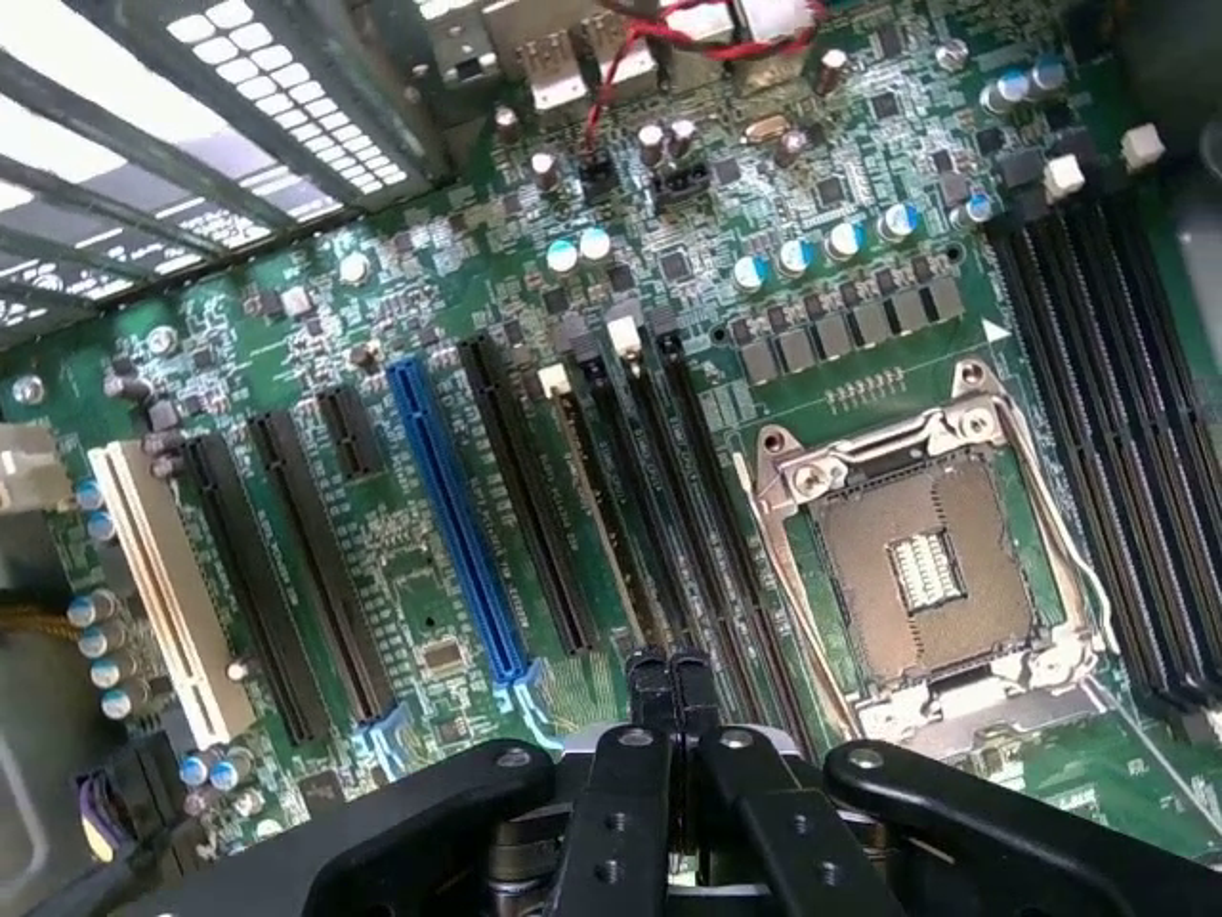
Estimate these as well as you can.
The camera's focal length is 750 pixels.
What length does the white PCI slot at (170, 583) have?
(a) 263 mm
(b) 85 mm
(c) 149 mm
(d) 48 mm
b
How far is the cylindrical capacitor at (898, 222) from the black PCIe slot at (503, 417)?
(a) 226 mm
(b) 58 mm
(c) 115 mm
c
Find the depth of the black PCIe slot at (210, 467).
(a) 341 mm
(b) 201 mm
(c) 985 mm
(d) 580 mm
b
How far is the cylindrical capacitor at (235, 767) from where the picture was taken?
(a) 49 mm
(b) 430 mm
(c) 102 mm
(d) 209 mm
d
